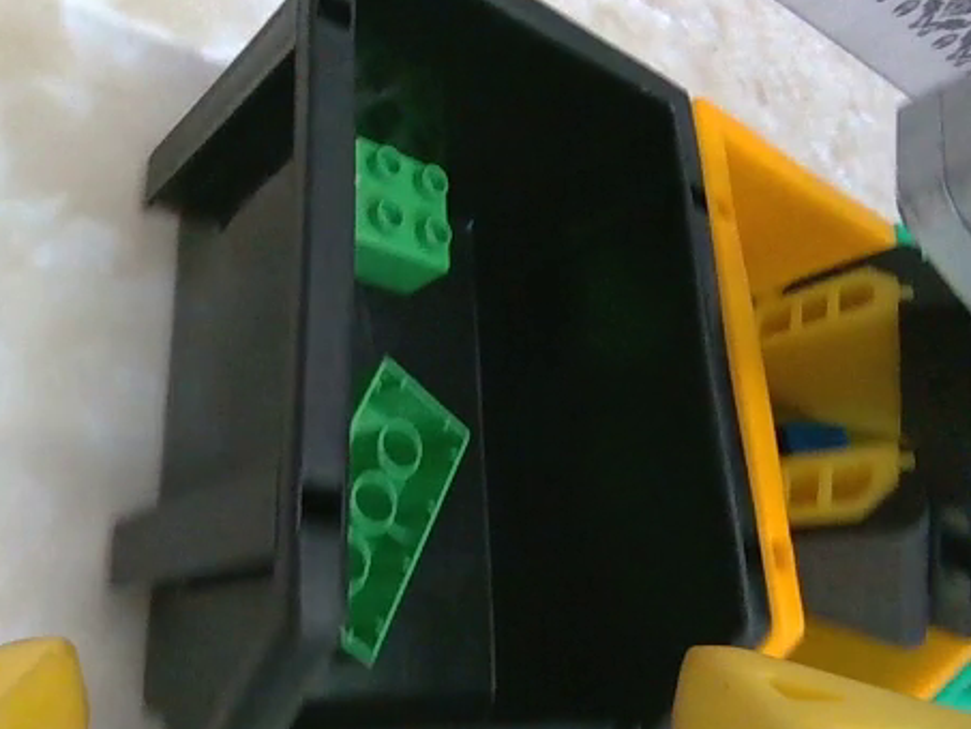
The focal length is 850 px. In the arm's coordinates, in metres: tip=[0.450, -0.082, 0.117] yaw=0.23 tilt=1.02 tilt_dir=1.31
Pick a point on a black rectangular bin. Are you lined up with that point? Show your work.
Black rectangular bin: at (228, 348)
Where the gripper would land if lowered vertically: (238, 693)
Offset right in the image ≈ 0.009 m
Offset up in the image ≈ 0.067 m
Image right, in the arm's axes = (cos(yaw), sin(yaw)) = (cos(0.23), sin(0.23)) = (0.974, 0.228)
Image up, in the arm's axes = (-sin(yaw), cos(yaw)) = (-0.228, 0.974)
Move = offset right × image right + offset up × image up = 0.009 × (0.974, 0.228) + 0.067 × (-0.228, 0.974) = (-0.007, 0.067) m
Target = tip + move = (0.450, -0.082) + (-0.007, 0.067) = (0.443, -0.015) m
Length of the move = √((-0.007)² + 0.067²) = 0.067 m
Lined up (within 0.02 m)? 0.067 ≥ 0.02, so no
